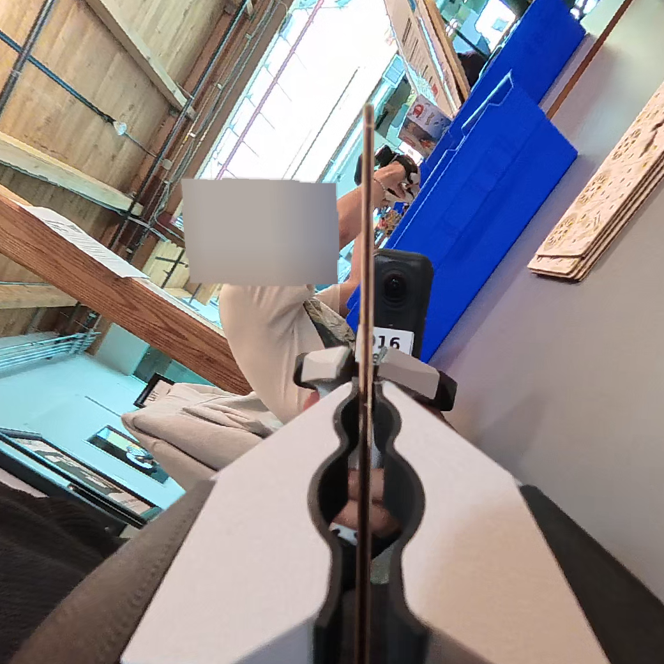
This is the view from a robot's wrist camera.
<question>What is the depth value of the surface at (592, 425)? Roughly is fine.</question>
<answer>Roughly 0.23 metres</answer>
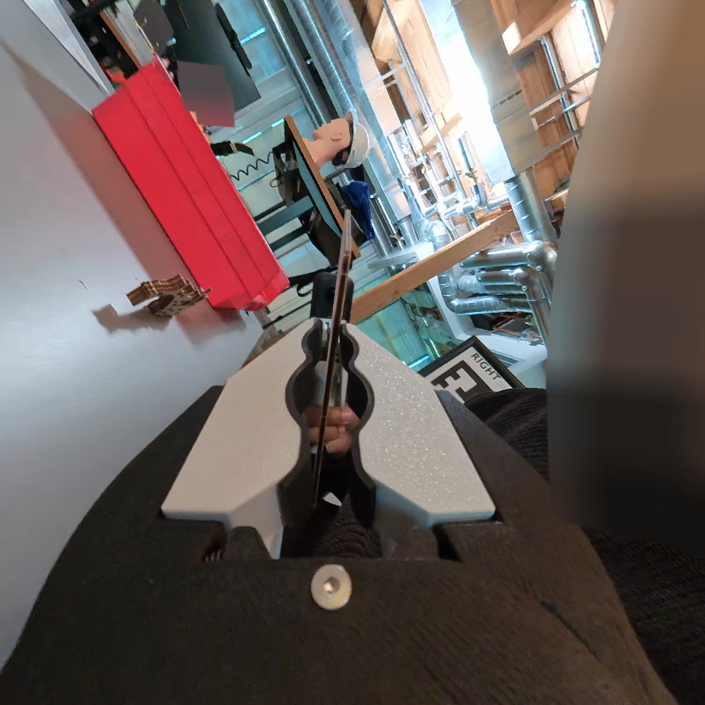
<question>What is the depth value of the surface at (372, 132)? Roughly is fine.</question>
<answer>Roughly 4.91 metres</answer>
